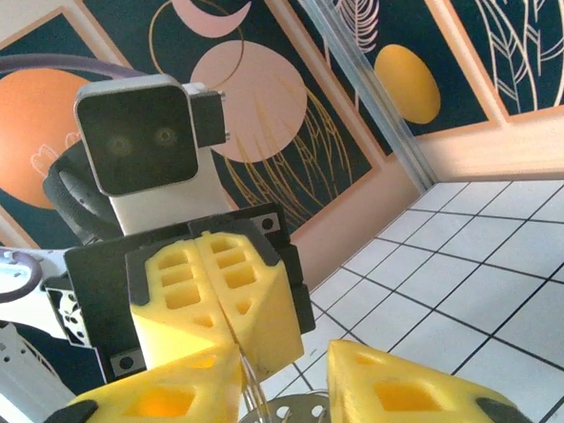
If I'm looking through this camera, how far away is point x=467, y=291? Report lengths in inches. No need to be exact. 20 inches
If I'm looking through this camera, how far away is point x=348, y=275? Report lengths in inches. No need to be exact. 30 inches
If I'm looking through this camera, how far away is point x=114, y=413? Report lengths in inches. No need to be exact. 2 inches
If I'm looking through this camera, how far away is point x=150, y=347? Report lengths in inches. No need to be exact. 4 inches
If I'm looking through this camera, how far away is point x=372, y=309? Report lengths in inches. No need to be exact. 24 inches
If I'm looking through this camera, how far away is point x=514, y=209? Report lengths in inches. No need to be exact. 24 inches
